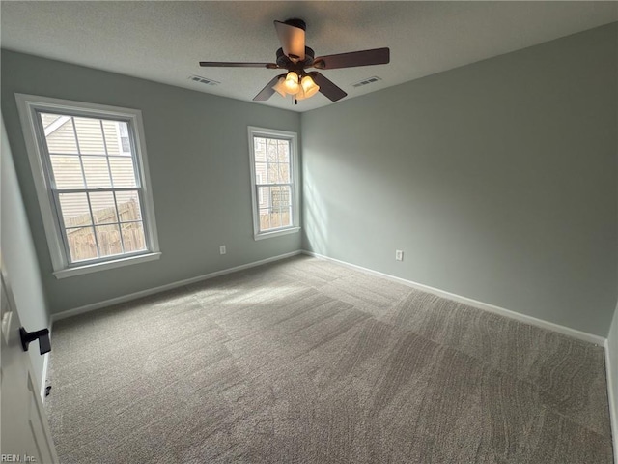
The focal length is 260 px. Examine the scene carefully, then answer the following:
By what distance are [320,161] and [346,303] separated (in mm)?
2280

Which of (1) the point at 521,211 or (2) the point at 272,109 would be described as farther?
(2) the point at 272,109

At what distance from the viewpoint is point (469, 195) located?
270cm

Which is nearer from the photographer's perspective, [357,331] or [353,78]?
[357,331]

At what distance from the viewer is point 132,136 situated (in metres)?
2.88

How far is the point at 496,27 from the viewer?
193cm

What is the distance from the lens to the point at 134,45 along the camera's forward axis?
84.0 inches

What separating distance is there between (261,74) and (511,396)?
3407 millimetres

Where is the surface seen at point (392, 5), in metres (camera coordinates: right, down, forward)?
(0.54, -1.48, 1.70)

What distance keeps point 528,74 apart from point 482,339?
7.55ft

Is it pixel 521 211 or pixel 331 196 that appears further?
pixel 331 196

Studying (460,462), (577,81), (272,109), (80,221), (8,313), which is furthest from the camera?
(272,109)

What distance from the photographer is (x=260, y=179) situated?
4.09 metres

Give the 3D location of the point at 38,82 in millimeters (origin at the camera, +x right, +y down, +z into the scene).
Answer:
(-2402, -1323, 2309)

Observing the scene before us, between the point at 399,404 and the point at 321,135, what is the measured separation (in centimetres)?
355

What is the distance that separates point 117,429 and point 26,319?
0.98 metres

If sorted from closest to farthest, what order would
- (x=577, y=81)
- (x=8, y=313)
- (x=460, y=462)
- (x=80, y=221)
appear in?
(x=8, y=313) < (x=460, y=462) < (x=577, y=81) < (x=80, y=221)

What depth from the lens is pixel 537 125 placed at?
2.22 m

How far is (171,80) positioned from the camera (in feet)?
9.50

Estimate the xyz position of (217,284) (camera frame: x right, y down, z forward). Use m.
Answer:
(-1.21, 0.70, 3.46)

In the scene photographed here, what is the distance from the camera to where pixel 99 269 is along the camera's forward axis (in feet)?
9.21

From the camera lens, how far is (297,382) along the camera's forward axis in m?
1.82

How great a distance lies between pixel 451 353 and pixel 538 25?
2.54 metres
